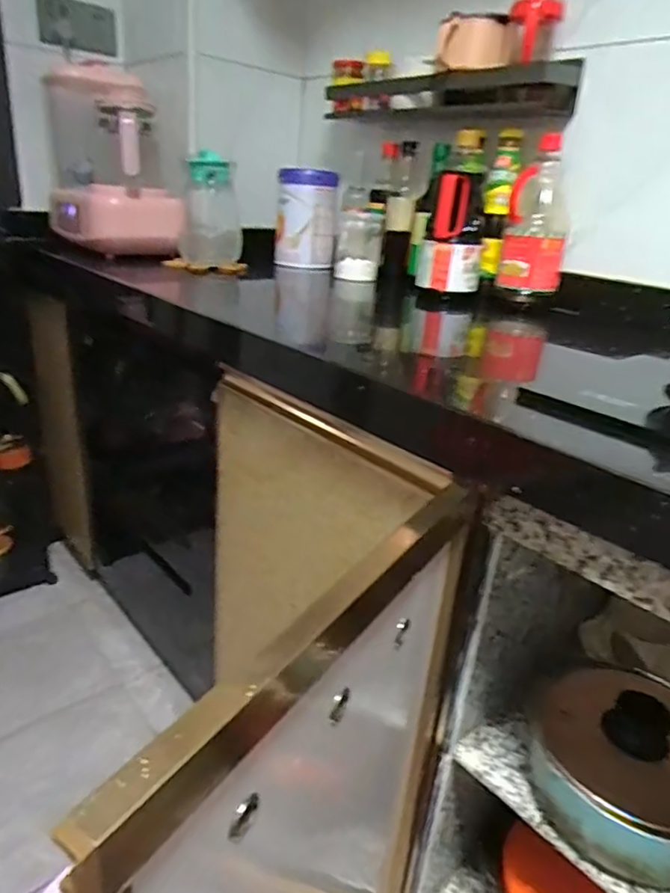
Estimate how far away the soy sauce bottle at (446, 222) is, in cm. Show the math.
Endpoints: (460, 129), (446, 296)
Physical size ≈ 27.9 cm
Apparent size = √((460 − 446)² + (296 − 129)²) = 168 px
Focal length ≈ 600 px
Depth = focal length × physical size ÷ apparent size = 600 × 27.9 ÷ 168 = 99.6 cm
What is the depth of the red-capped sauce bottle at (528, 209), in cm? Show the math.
Endpoints: (555, 132), (522, 303)
Physical size ≈ 27.8 cm
Apparent size = √((555 − 522)² + (303 − 132)²) = 174 px
Depth = focal length × physical size ÷ apparent size = 600 × 27.8 ÷ 174 = 95.9 cm
